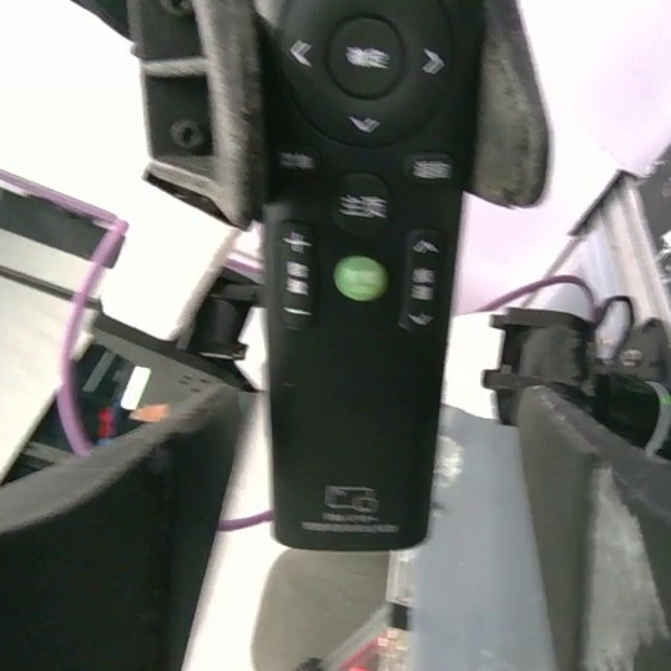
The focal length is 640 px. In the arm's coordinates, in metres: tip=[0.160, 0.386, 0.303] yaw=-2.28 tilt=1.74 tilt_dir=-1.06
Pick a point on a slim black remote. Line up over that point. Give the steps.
Slim black remote: pixel (371, 24)
Going straight down, the gripper lands: right of the image
Offset right in the image ≈ 0.071 m, after correcting for the viewing angle (in raw pixels, the point is left of the landing spot)
Offset up in the image ≈ -0.006 m
Image right, in the arm's axes = (cos(yaw), sin(yaw)) = (cos(-2.28), sin(-2.28)) = (-0.651, -0.759)
Image up, in the arm's axes = (-sin(yaw), cos(yaw)) = (0.759, -0.651)
Move = offset right · image right + offset up · image up = 0.071 · (-0.651, -0.759) + (-0.006) · (0.759, -0.651) = (-0.051, -0.050) m
Target = tip + move = (0.160, 0.386) + (-0.051, -0.050) = (0.109, 0.336) m
Length of the move = √((-0.051)² + (-0.050)²) = 0.071 m
Lined up already (within 0.02 m)? 0.071 ≥ 0.02, so no
